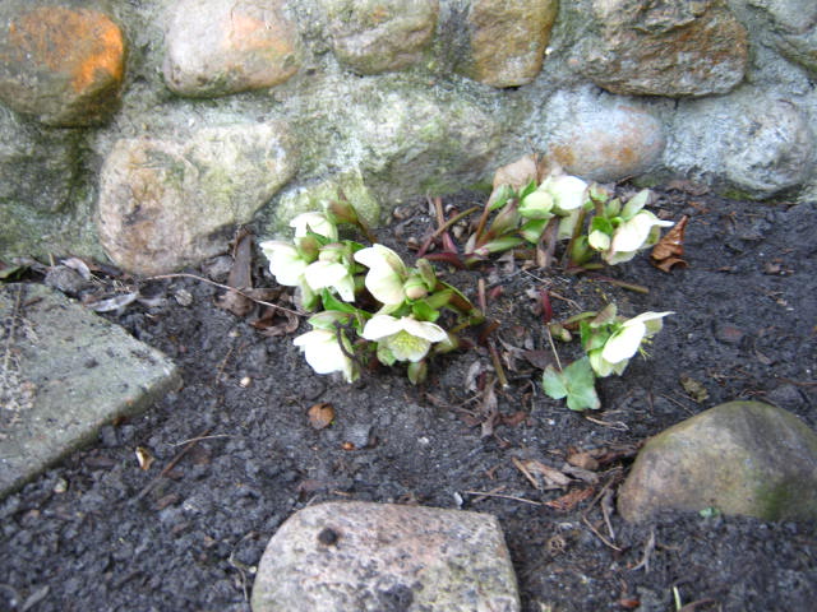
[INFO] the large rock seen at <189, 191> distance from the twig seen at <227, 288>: 0.086 m.
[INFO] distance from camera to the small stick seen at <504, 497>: 0.803 m.
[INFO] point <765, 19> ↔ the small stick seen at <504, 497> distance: 0.461 m.
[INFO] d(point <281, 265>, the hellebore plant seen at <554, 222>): 0.236 m.
